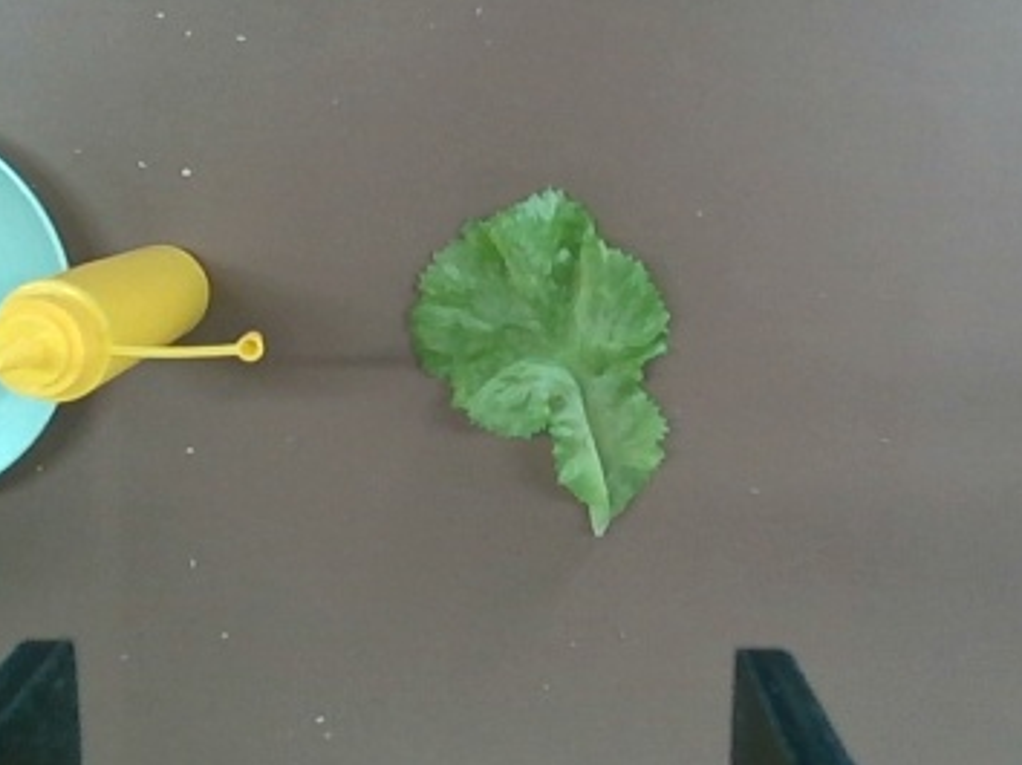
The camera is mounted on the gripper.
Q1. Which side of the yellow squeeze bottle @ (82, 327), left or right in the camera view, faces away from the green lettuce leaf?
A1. left

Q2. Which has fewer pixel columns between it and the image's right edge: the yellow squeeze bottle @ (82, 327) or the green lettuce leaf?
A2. the green lettuce leaf

